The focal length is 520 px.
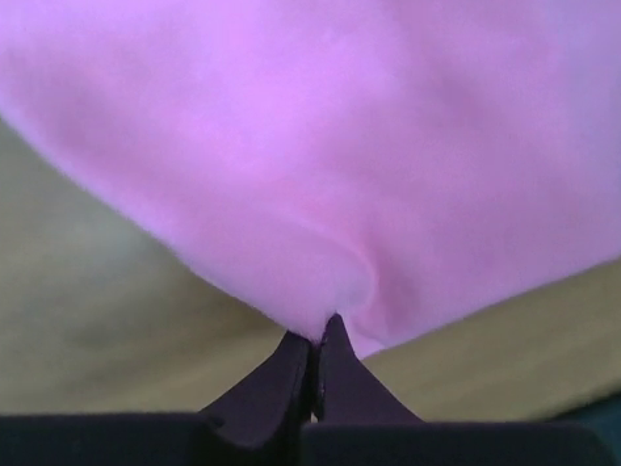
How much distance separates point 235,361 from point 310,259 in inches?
1.98

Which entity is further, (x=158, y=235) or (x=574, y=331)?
(x=574, y=331)

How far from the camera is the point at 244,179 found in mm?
150

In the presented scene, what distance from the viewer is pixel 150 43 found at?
0.440 ft

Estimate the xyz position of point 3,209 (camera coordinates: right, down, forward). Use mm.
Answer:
(-86, -6, 148)

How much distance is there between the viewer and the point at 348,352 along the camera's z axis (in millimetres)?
110

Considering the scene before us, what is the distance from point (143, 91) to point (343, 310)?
8.2 cm

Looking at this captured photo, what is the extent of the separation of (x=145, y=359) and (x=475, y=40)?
0.467 feet

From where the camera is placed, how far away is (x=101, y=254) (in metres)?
0.157

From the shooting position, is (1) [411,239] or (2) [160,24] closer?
(2) [160,24]

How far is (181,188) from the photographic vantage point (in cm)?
14.9

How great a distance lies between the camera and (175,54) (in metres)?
0.136

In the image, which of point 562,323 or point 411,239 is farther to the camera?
point 562,323

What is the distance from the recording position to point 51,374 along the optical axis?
172 millimetres

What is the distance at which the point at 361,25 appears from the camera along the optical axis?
137mm

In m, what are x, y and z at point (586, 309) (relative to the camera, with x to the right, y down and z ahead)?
(0.106, 0.029, 0.189)

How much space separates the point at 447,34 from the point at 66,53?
0.098 meters
